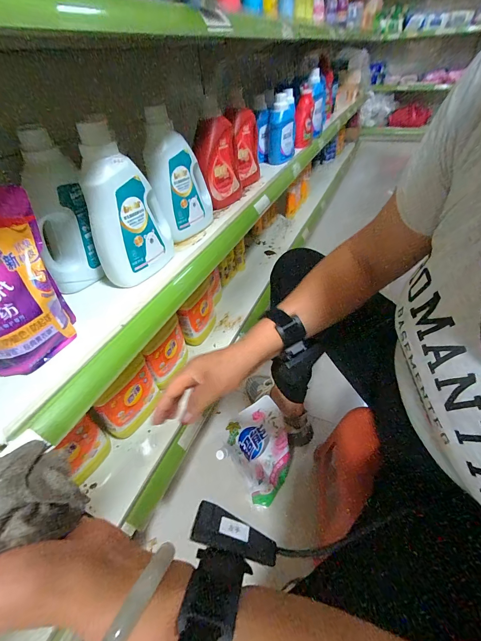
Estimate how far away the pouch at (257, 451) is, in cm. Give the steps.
Edges: (263, 395), (263, 507)
True size: about 25.3 cm
Apparent size = 507 - 395 = 112 px
Focal length: about 290 px
Depth = focal length * true size / apparent size = 290 * 25.3 / 112 = 65.5 cm
